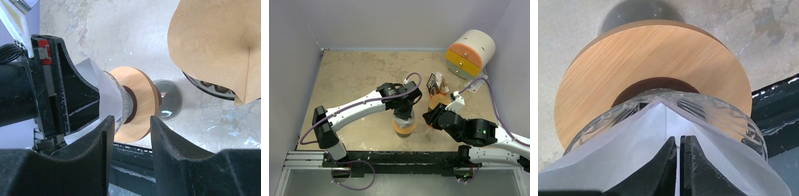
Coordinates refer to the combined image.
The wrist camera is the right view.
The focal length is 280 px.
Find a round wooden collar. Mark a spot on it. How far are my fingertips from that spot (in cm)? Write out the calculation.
Where the fingertips would meet: pixel (683, 141), depth ≈ 14.8 cm
Round wooden collar: pixel (613, 65), depth ≈ 14.9 cm
Forward = object depth − fingertip depth = 14.9 − 14.8 = 0.1 cm
Right of the fingertips ≈ -3.8 cm
Down from the fingertips ≈ -4.0 cm
Total distance = √(forward² + right² + down²) = √(0.1² + (-3.8)² + (-4.0)²) = 5.5 cm
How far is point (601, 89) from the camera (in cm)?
15.4
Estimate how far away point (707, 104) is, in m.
0.133
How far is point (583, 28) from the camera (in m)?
0.271
